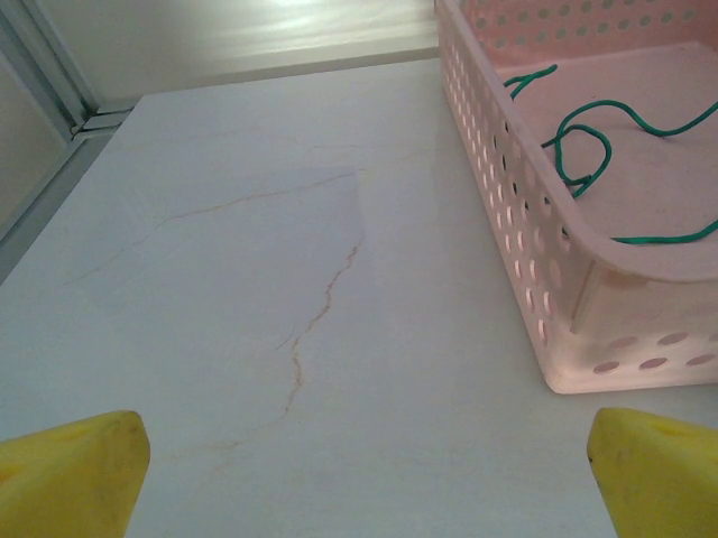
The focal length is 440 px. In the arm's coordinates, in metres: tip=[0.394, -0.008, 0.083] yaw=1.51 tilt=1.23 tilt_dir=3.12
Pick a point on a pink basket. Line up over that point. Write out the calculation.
Pink basket: at (622, 316)
Where the gripper would land: (390, 524)
Offset right in the picture ~ 0.067 m
Offset up in the picture ~ 0.032 m
Picture right, in the arm's axes = (cos(yaw), sin(yaw)) = (cos(1.51), sin(1.51)) = (0.061, 0.998)
Picture up, in the arm's axes = (-sin(yaw), cos(yaw)) = (-0.998, 0.061)
Move = offset right * picture right + offset up * picture up = 0.067 * (0.061, 0.998) + 0.032 * (-0.998, 0.061) = (-0.028, 0.069) m
New position = tip + move = (0.394, -0.008) + (-0.028, 0.069) = (0.366, 0.061) m
Distance to move = sqrt((-0.028)**2 + 0.069**2) = 0.074 m
Lined up before moving (within 0.02 m)? 0.074 >= 0.02, so no
